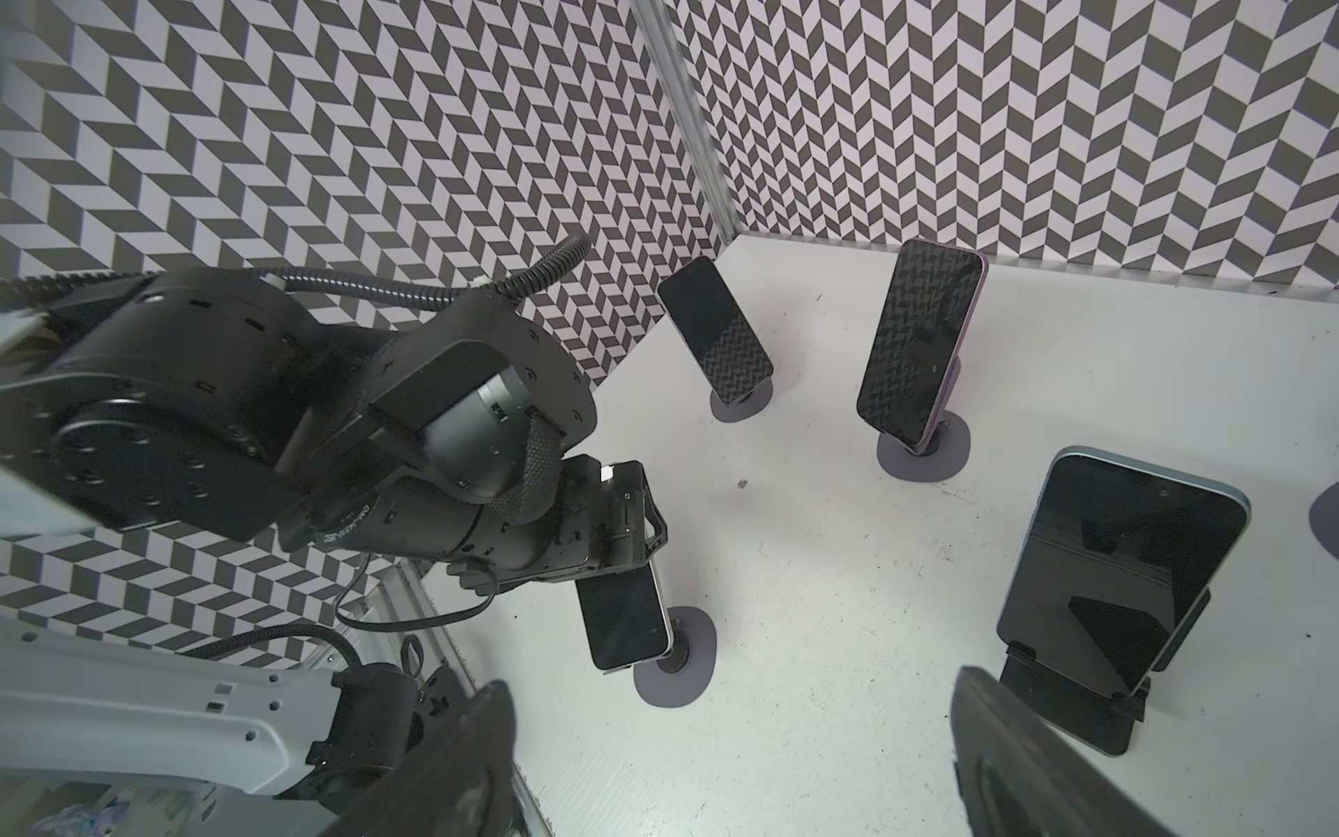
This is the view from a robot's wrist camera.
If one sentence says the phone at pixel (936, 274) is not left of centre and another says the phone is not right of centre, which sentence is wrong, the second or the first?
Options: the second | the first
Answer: the second
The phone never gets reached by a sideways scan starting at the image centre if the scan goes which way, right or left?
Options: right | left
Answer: left
